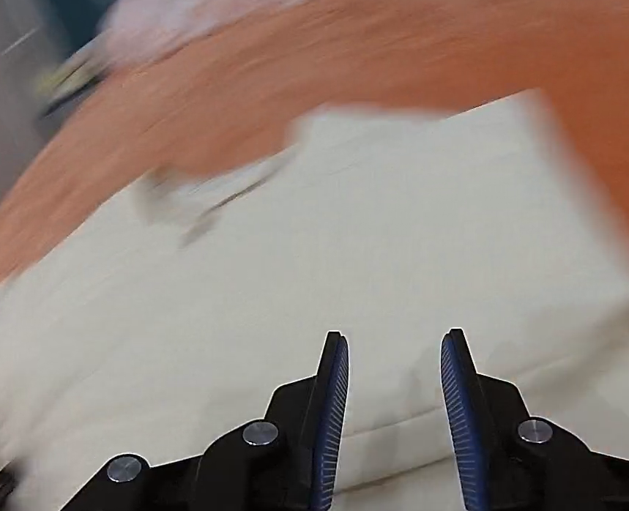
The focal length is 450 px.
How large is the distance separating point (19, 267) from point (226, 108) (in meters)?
0.36

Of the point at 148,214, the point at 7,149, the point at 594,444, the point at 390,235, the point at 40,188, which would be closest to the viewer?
the point at 594,444

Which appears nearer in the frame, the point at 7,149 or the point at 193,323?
the point at 193,323

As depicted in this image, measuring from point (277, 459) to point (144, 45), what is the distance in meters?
1.31

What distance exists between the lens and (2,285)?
43.2 centimetres

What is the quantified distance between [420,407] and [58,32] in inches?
85.63

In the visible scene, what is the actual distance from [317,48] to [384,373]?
1.944 feet

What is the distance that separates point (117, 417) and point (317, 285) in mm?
153

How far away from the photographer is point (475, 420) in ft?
0.27

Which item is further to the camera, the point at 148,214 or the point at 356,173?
the point at 148,214

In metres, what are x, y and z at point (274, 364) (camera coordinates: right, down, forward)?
(-0.022, 0.057, 0.235)

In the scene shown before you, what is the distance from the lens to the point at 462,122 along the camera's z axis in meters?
0.30

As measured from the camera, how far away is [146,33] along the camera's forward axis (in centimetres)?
112.3

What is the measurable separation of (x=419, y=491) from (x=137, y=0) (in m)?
1.47

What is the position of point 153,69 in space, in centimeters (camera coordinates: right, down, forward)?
(-42.3, -45.7, 103.9)

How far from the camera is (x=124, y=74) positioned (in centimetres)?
117.7

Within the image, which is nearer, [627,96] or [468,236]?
[468,236]

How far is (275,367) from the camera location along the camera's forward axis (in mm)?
232

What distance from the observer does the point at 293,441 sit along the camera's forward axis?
8.2 cm

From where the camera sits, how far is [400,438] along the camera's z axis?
17.5 cm

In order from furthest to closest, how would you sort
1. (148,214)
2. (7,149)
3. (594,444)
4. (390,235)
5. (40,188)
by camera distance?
(7,149) → (40,188) → (148,214) → (390,235) → (594,444)

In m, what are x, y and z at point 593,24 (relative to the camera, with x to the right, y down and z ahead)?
(0.339, -0.292, 0.438)

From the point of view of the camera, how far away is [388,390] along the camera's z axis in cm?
19.3
